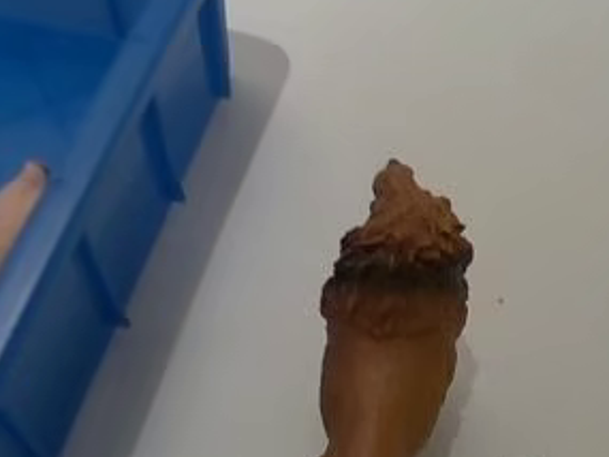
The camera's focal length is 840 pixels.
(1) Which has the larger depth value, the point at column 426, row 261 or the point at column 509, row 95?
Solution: point at column 509, row 95
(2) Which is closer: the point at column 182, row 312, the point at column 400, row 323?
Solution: point at column 400, row 323
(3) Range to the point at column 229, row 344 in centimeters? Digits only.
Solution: 24.4
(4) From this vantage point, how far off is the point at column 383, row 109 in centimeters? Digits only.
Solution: 29.4
